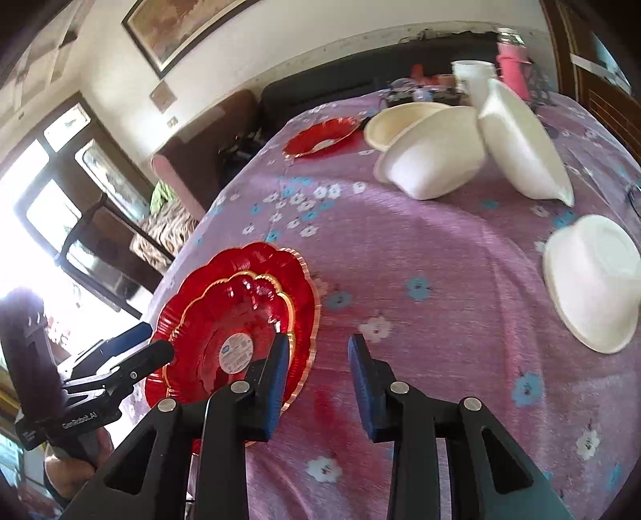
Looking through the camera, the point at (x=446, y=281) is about 182 millimetres away.
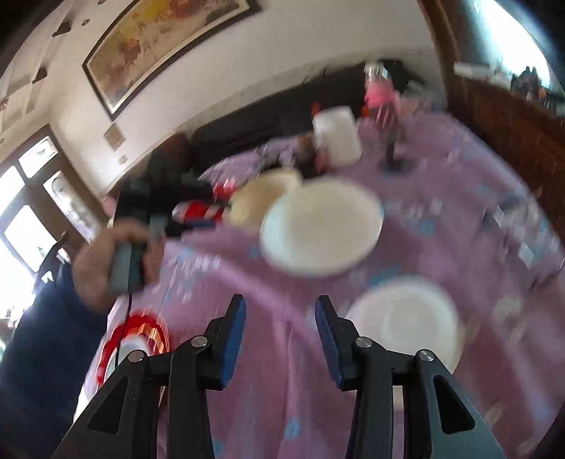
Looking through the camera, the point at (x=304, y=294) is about 252 millimetres away.
